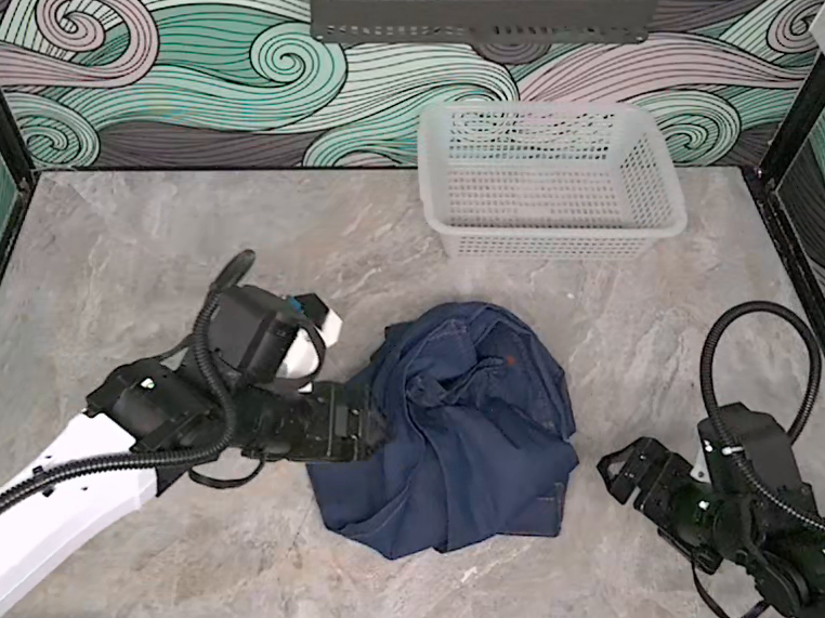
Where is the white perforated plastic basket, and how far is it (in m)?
(500, 179), 1.239 m
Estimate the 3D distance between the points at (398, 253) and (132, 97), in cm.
46.2
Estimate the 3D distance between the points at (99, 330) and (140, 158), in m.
0.338
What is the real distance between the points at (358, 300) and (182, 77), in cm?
42.3
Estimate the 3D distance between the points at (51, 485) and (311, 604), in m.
0.444
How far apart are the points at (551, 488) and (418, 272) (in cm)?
36.4
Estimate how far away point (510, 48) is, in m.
1.140
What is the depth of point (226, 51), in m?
1.129
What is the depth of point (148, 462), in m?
0.513
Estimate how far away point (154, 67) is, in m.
1.149
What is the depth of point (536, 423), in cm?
90.4
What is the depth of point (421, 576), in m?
0.848
